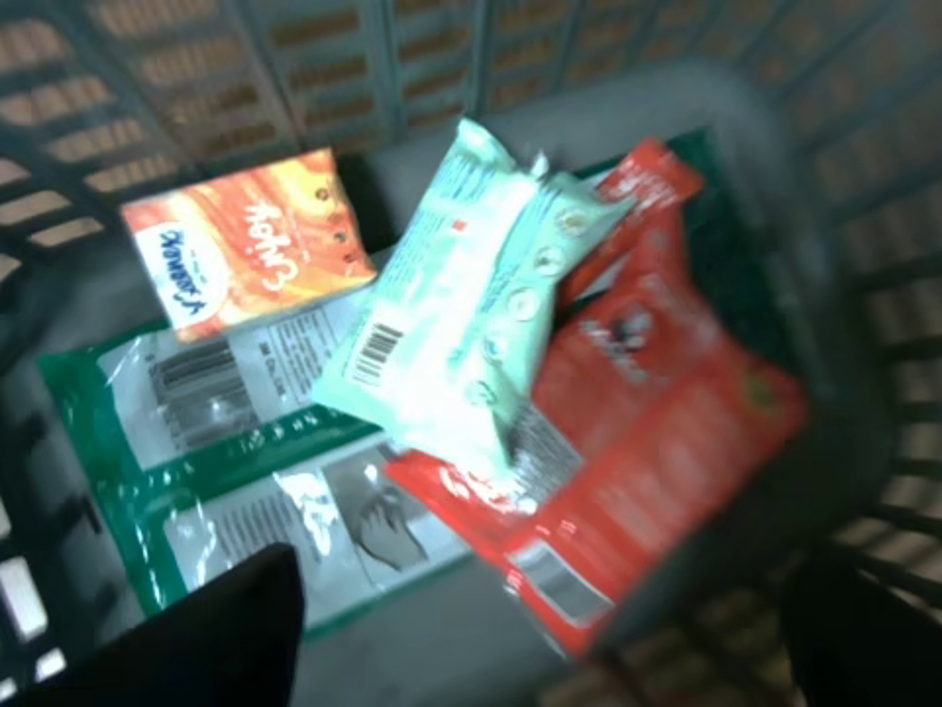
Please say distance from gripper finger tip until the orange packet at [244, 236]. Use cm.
18.0 centimetres
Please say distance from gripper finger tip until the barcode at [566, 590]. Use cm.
16.6 centimetres
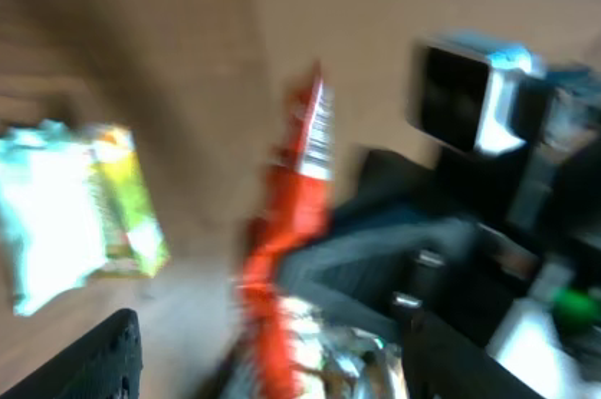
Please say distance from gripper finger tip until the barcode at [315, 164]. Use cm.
7.6 centimetres
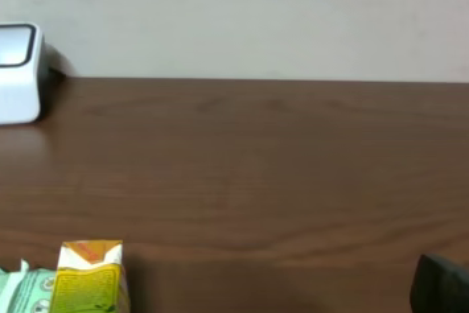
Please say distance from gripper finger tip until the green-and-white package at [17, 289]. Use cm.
20.0 centimetres
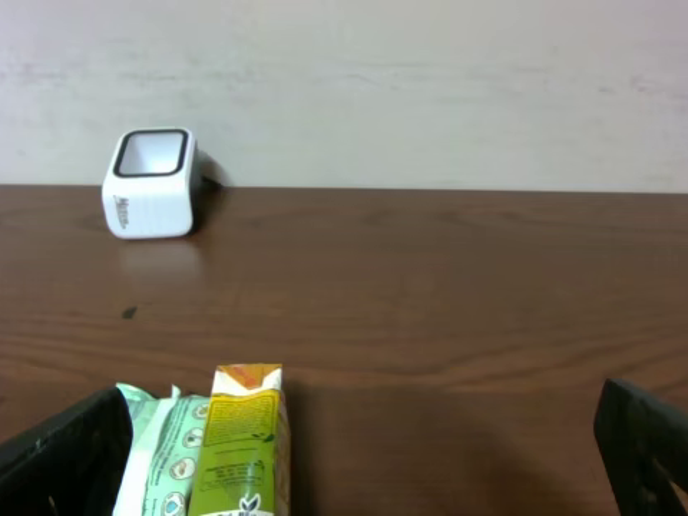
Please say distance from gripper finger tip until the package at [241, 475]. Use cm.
12.9 centimetres
